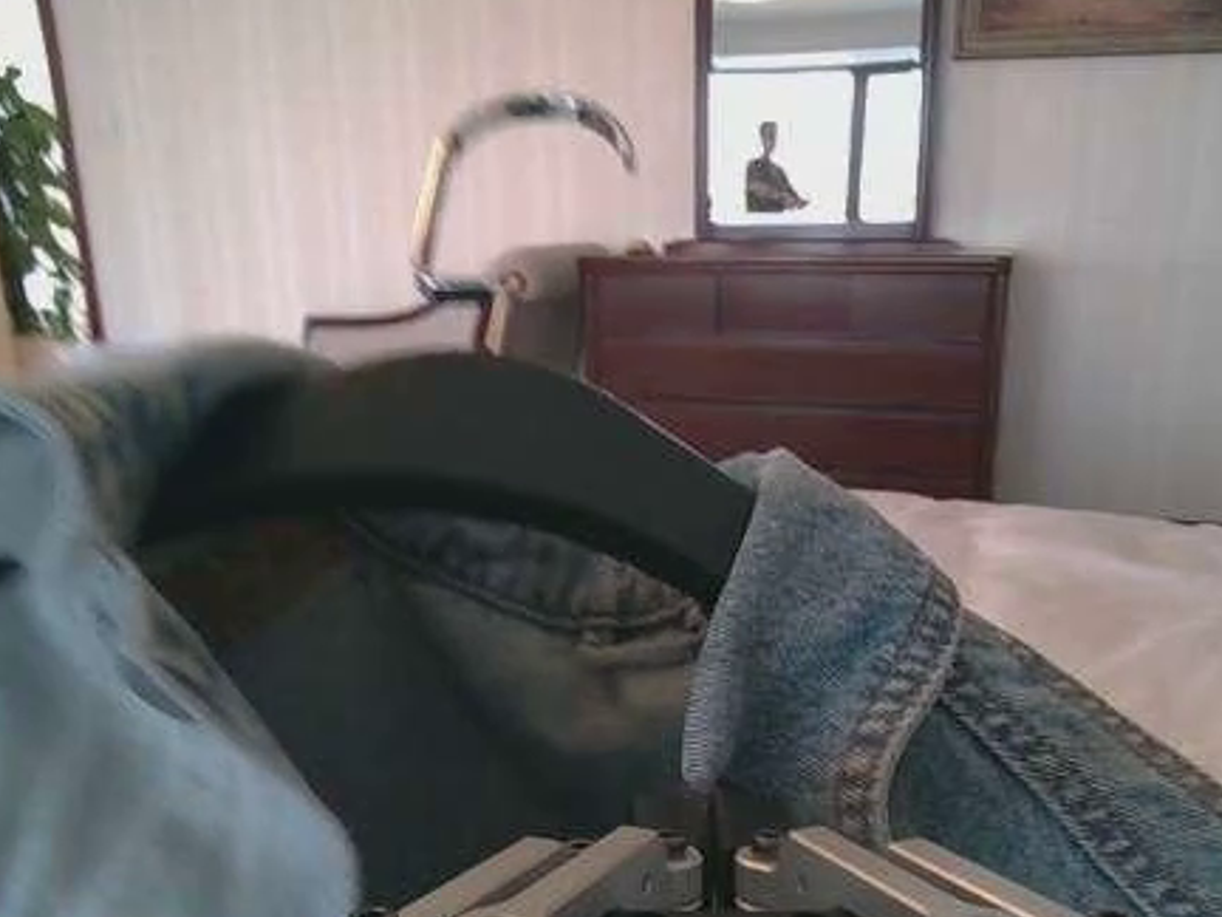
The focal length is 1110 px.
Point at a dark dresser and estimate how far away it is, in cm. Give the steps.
Location: (852, 355)
Edges: (585, 339), (1000, 375)
Span in pixels = √((1000 - 585)² + (375 - 339)²) = 417 px
Actual span ≈ 114.1 cm
Distance from the camera = focal length · actual span / span in pixels = 1110 · 114.1 / 417 = 303.7 cm
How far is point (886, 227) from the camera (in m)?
3.269
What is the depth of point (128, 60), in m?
3.830
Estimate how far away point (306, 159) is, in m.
3.767
